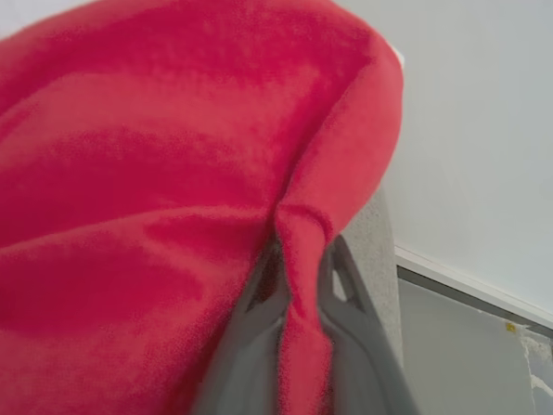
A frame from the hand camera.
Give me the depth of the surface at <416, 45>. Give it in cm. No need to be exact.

34

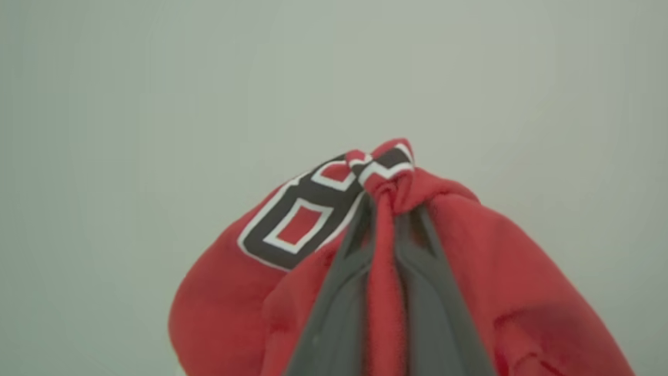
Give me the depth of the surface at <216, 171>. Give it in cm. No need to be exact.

42

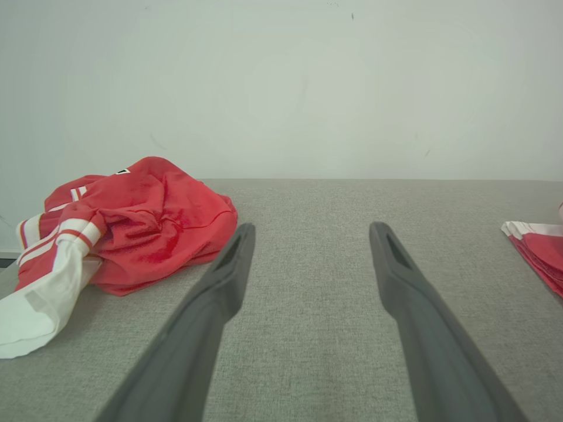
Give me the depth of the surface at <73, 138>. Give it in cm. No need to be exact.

65

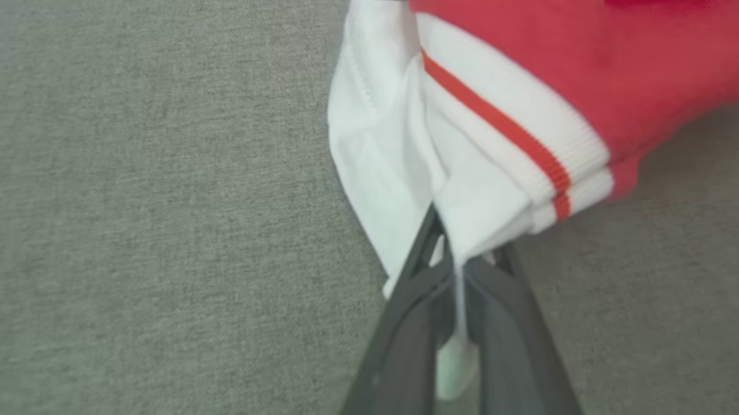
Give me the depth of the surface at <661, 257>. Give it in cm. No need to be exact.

13

